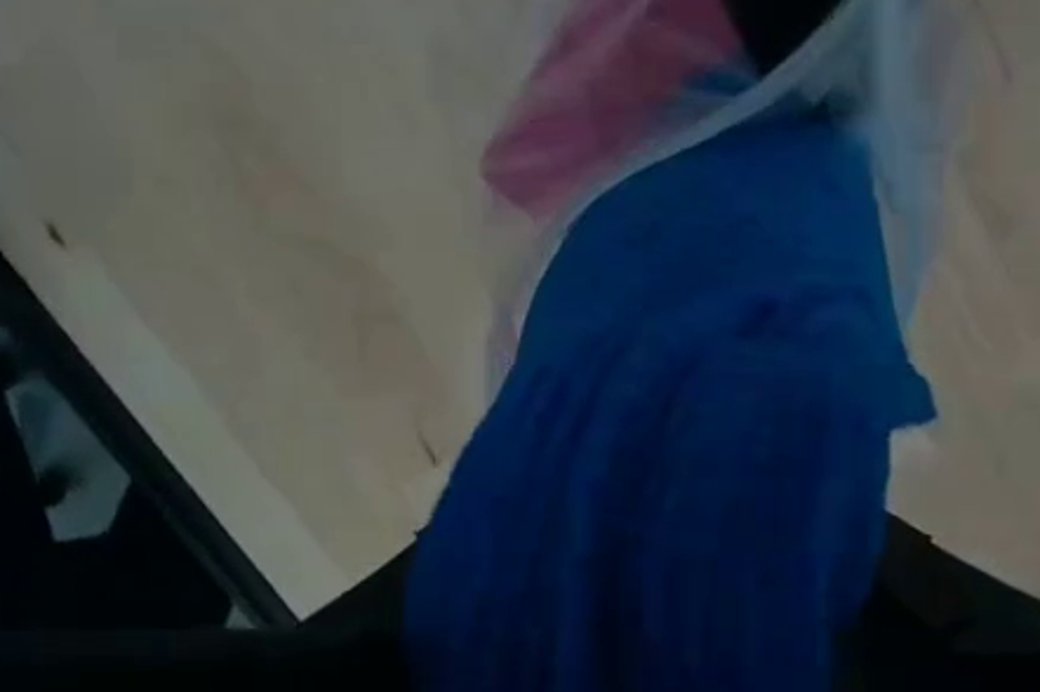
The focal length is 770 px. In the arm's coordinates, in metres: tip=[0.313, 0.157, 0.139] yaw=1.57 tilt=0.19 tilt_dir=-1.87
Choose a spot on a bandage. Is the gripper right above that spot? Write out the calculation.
Bandage: at (685, 406)
Spot straight below the gripper: (650, 470)
Offset right in the image: about 0.006 m
Offset up in the image: about 0.022 m
Image right, in the arm's axes = (cos(yaw), sin(yaw)) = (cos(1.57), sin(1.57)) = (0.001, 1.000)
Image up, in the arm's axes = (-sin(yaw), cos(yaw)) = (-1.000, 0.001)
Move = offset right * image right + offset up * image up = 0.006 * (0.001, 1.000) + 0.022 * (-1.000, 0.001) = (-0.022, 0.006) m
New position = tip + move = (0.313, 0.157) + (-0.022, 0.006) = (0.291, 0.163) m
Distance to move = sqrt((-0.022)^2 + 0.006^2) = 0.023 m
Lined up (within 0.02 m)? 0.023 >= 0.02, so no
